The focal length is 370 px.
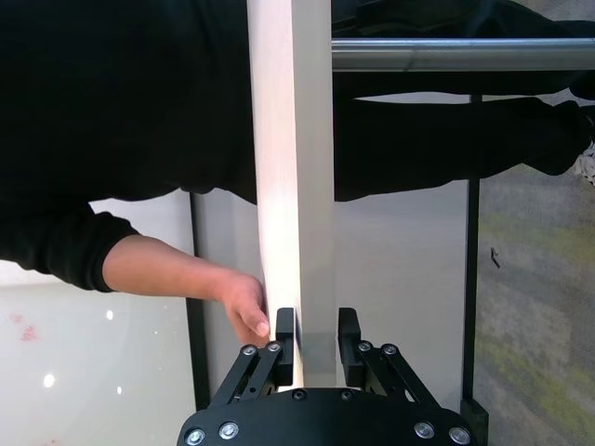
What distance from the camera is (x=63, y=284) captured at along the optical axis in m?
1.16

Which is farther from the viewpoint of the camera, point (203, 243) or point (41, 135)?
point (203, 243)

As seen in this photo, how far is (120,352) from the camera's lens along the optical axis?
1.22 m

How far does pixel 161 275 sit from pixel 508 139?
0.67 meters

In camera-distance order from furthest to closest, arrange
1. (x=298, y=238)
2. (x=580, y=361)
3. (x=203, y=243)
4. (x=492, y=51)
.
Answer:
(x=203, y=243)
(x=580, y=361)
(x=492, y=51)
(x=298, y=238)

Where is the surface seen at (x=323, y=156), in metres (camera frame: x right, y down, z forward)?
(0.012, -0.027, 0.143)

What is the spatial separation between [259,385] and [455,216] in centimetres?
133.3

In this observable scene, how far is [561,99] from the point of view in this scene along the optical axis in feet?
3.10

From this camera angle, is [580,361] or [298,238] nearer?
[298,238]

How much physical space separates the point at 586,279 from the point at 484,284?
413 millimetres

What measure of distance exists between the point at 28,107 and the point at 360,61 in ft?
1.39

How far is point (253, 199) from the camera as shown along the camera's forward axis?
703mm

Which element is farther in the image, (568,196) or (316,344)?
(568,196)

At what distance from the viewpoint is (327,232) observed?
0.484ft

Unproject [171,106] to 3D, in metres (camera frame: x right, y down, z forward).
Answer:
(-0.176, -0.174, 0.525)

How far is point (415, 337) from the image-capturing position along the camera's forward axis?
1366 millimetres

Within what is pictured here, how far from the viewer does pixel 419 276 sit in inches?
52.41

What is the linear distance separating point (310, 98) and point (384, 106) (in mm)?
592

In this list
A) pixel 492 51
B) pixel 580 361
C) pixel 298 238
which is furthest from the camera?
pixel 580 361

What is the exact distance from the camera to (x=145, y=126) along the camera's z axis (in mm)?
524

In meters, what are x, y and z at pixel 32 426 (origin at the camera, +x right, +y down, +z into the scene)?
(-0.879, 0.674, 1.218)

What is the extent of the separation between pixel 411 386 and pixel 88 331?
1322 mm

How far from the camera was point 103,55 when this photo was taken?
1.555 feet
